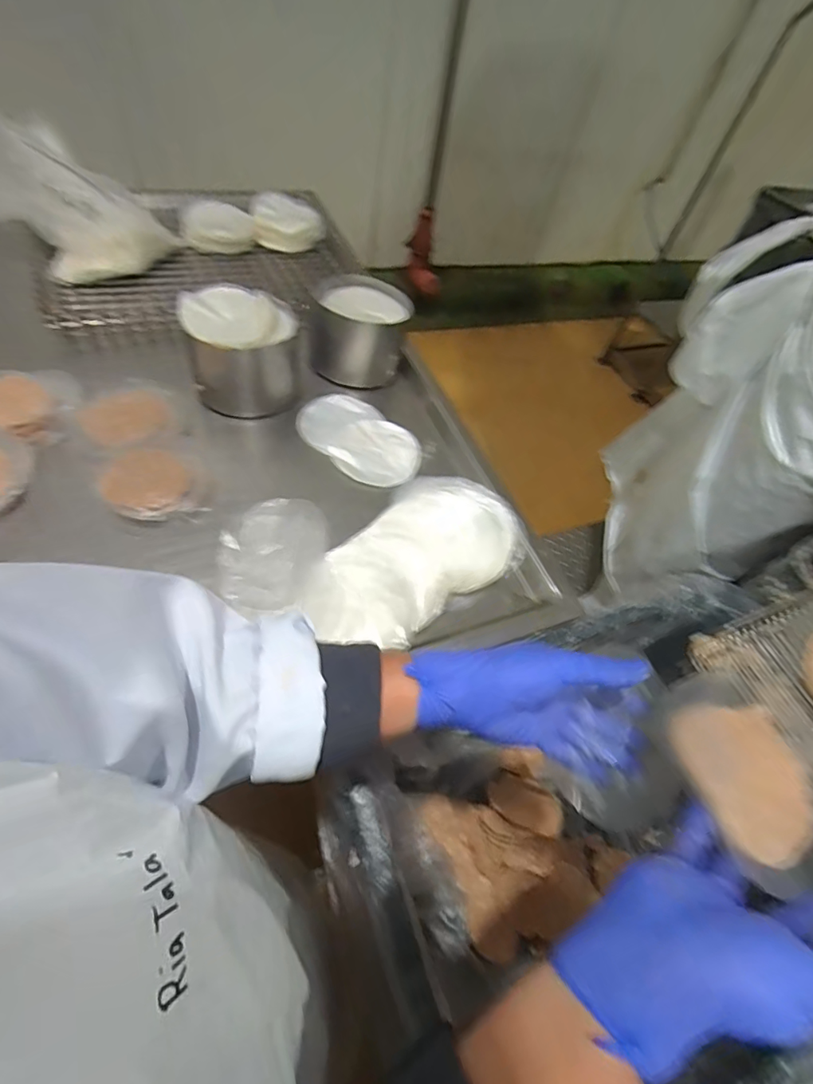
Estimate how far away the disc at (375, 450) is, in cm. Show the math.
Endpoints: (327, 453), (422, 453)
True size ≈ 13.1 cm
Size in pixels = 422 − 327 = 95 px
Focal length ≈ 480 px
Distance from the camera = focal length × true size / size in pixels = 480 × 13.1 / 95 = 66.2 cm
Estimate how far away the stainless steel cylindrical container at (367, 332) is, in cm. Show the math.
Endpoints: (360, 274), (360, 390)
True size ≈ 17.8 cm
Size in pixels = 390 − 274 = 116 px
Distance from the camera = focal length × true size / size in pixels = 480 × 17.8 / 116 = 73.7 cm
